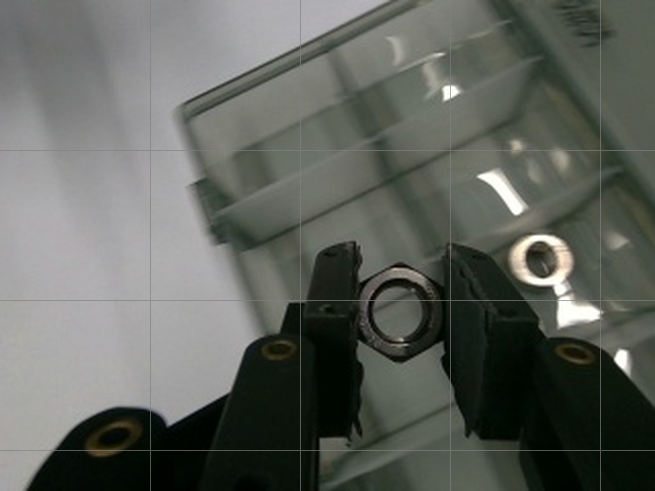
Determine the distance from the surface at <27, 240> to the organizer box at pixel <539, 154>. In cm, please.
24.5cm
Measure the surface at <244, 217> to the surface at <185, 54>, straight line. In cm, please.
12.0cm
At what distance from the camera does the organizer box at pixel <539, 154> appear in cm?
18.3cm
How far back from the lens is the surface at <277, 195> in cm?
16.4cm
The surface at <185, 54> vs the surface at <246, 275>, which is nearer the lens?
The surface at <246, 275>
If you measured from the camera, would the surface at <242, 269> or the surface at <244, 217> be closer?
The surface at <244, 217>
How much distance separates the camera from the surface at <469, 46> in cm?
20.2cm
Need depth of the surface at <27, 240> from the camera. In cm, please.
22.8cm
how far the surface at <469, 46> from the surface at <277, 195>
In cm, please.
11.9cm
